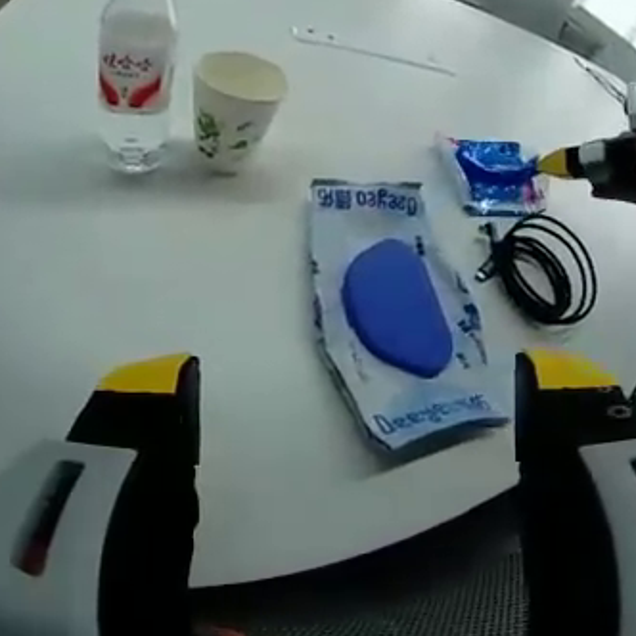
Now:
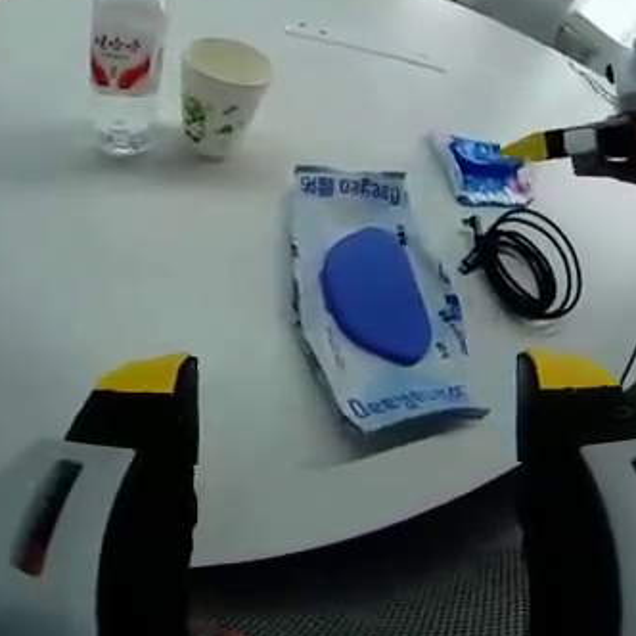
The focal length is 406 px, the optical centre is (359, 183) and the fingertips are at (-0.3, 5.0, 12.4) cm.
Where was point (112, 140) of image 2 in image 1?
[123, 158]
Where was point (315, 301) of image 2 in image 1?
[337, 317]
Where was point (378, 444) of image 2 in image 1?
[403, 457]
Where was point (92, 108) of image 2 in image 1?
[103, 125]
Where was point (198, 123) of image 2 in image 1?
[211, 139]
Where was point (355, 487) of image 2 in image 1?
[379, 498]
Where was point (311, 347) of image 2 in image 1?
[334, 364]
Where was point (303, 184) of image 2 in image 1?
[320, 198]
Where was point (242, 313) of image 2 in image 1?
[263, 330]
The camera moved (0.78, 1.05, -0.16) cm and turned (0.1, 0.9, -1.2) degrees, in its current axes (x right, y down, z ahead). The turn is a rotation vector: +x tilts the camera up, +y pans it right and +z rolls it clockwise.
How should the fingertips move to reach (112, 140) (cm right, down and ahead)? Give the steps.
Match in image 1: (123, 158)
Lens distortion: too large to triangulate
Estimated depth ≈ 26.7 cm
Right of the camera ≈ -18.9 cm
Down from the camera ≈ -3.3 cm
Offset = (right, down, depth) − fingertips = (-18.9, -3.3, 26.7) − (-0.3, 5.0, 12.4) = (-18.6, -8.3, 14.3) cm
Between the fingers? no
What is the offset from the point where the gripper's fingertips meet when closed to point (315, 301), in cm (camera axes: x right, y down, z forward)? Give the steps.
Match in image 1: (337, 317)
Lens distortion: too large to triangulate
Estimated depth ≈ 25.0 cm
Right of the camera ≈ -2.8 cm
Down from the camera ≈ 7.5 cm
Offset = (right, down, depth) − fingertips = (-2.8, 7.5, 25.0) − (-0.3, 5.0, 12.4) = (-2.5, 2.5, 12.6) cm
Between the fingers? no
